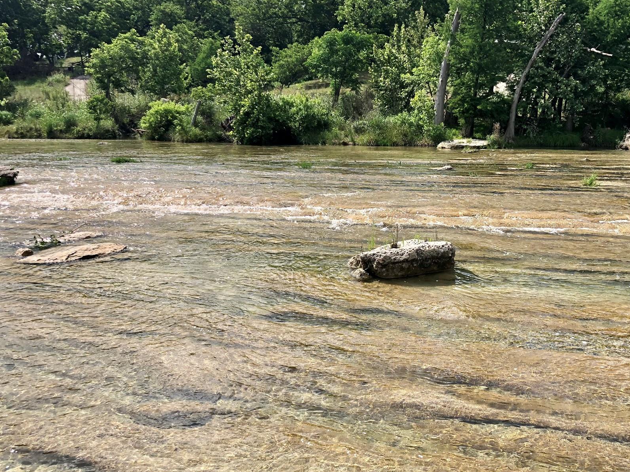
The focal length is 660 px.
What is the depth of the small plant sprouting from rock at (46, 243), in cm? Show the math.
Edges: (31, 245), (60, 243)
Actual span ≈ 35.6 cm
Apparent span = √((60 - 31)² + (245 - 243)²) = 29 px
Depth = focal length · actual span / apparent span = 660 · 35.6 / 29 = 810.2 cm
